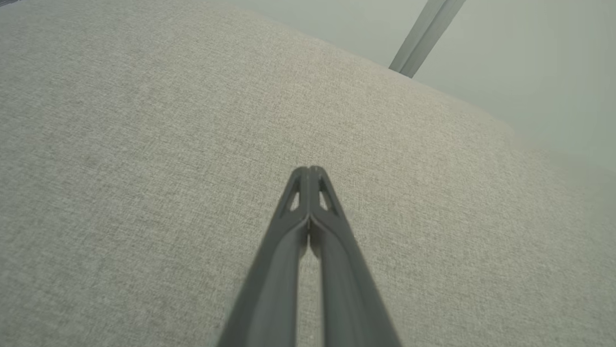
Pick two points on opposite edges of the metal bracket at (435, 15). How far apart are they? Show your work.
True size ≈ 7.3 cm
Edges: (423, 7), (449, 24)
Size in pixels = √((449 − 423)² + (24 − 7)²) = 31 px
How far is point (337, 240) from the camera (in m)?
0.070
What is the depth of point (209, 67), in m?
0.250
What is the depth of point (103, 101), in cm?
18.8
